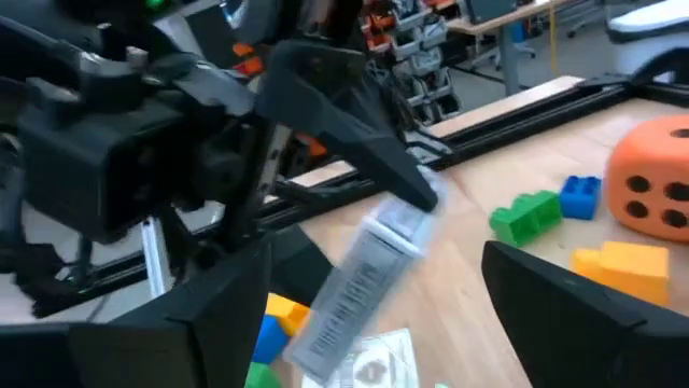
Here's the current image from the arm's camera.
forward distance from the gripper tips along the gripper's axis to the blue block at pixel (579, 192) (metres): 0.23
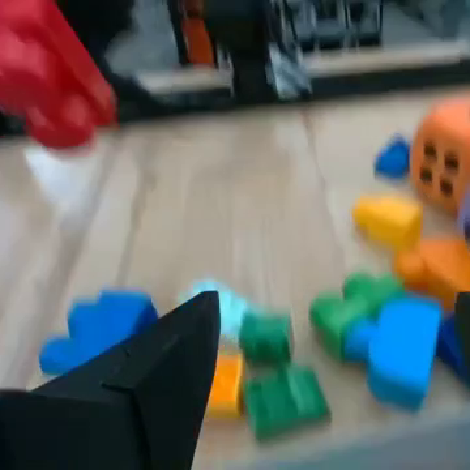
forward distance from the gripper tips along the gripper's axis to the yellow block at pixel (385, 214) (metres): 0.24
